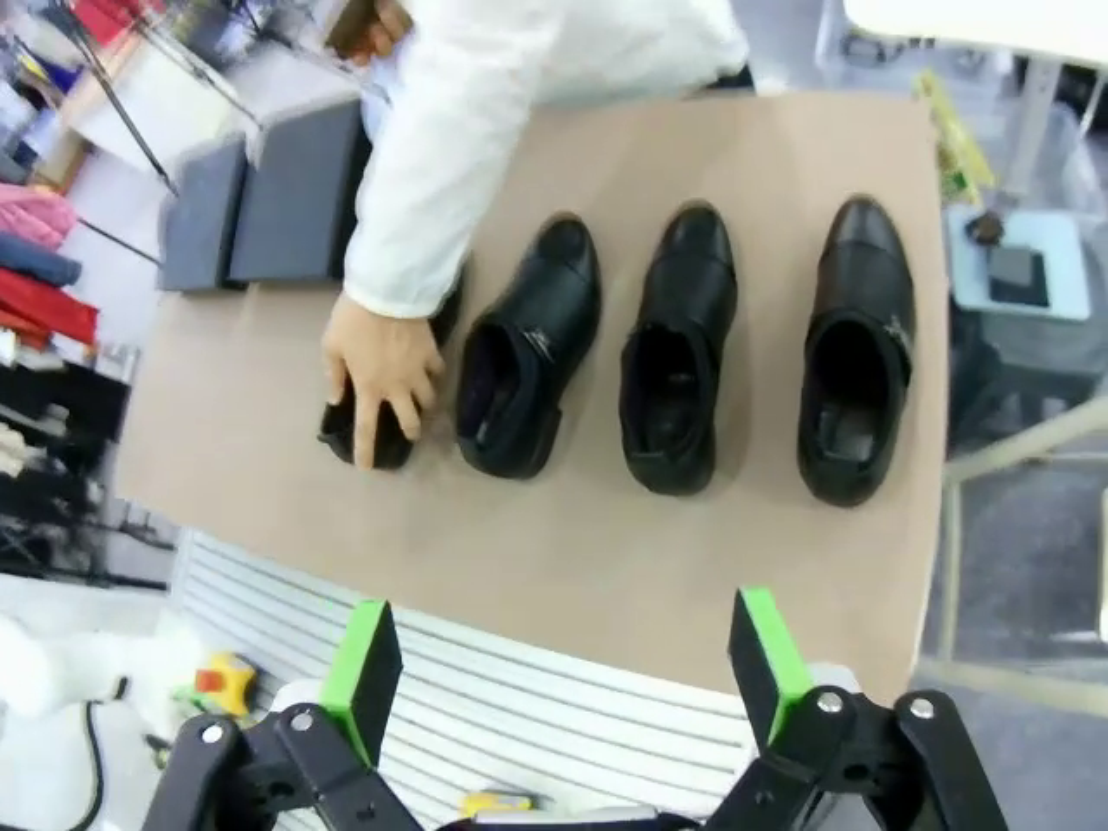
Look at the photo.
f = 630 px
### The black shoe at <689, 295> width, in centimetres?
~7.3 cm

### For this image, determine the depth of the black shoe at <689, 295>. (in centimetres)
~49.3 cm

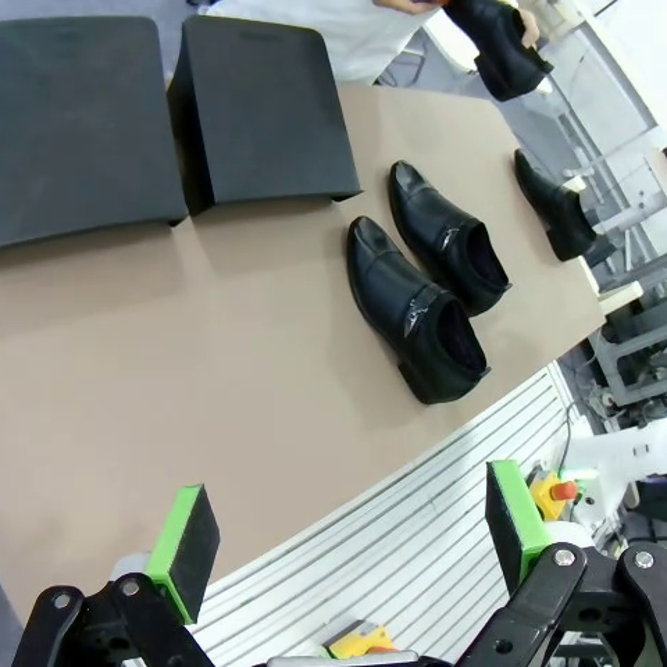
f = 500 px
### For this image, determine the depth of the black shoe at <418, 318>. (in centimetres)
~60.6 cm

